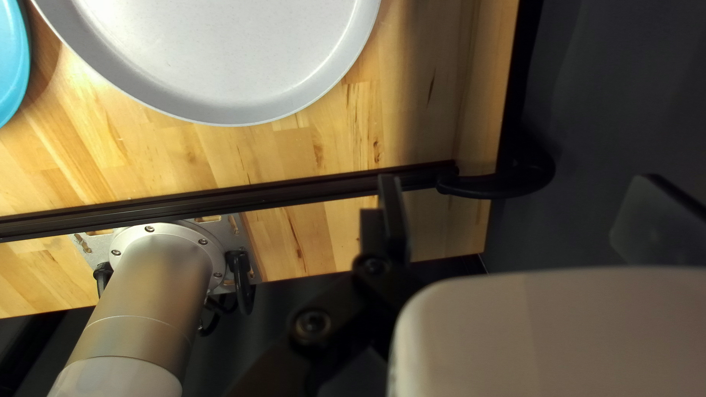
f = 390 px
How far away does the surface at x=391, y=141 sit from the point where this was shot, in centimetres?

39 centimetres

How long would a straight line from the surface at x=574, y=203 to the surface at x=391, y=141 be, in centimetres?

21 centimetres

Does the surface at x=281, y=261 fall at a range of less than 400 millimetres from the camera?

nope

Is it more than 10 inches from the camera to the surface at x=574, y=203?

yep

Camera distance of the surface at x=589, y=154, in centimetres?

39 centimetres

